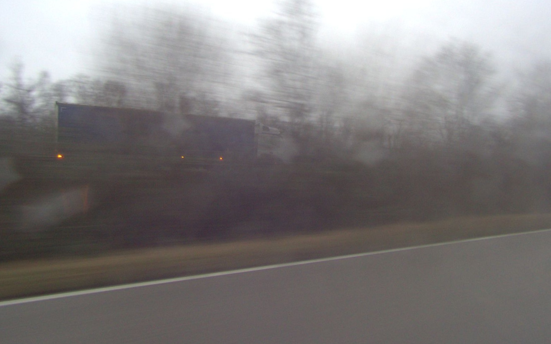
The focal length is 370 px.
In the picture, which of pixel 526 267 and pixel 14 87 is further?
pixel 14 87

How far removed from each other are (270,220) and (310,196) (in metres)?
1.83

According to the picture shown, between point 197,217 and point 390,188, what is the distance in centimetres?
731

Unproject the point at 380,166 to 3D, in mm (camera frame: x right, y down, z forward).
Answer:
(3647, -181, 13143)

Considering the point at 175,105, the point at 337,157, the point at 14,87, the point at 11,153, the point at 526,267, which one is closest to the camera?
the point at 526,267

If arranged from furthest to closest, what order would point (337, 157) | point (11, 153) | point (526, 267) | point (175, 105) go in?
1. point (337, 157)
2. point (175, 105)
3. point (11, 153)
4. point (526, 267)

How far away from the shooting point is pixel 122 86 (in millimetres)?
11371

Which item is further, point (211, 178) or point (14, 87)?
point (14, 87)

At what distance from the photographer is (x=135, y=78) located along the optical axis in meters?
11.0

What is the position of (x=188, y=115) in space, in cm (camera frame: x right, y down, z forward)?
(-251, -156, 1055)

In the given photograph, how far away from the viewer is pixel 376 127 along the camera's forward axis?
1371 cm

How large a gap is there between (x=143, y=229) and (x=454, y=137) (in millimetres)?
16762

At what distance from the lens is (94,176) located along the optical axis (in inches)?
313

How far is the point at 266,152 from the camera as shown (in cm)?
1140

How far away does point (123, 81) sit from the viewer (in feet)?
37.3

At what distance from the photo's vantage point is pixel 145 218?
8.78 m

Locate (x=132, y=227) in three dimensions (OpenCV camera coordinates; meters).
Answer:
(-3.66, 1.37, 9.27)

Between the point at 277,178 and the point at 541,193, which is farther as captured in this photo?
the point at 541,193

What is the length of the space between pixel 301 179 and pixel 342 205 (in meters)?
1.55

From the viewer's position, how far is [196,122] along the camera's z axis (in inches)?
423

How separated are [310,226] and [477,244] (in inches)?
200

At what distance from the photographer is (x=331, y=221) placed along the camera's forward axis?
12.6 meters

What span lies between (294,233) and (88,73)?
8210 millimetres
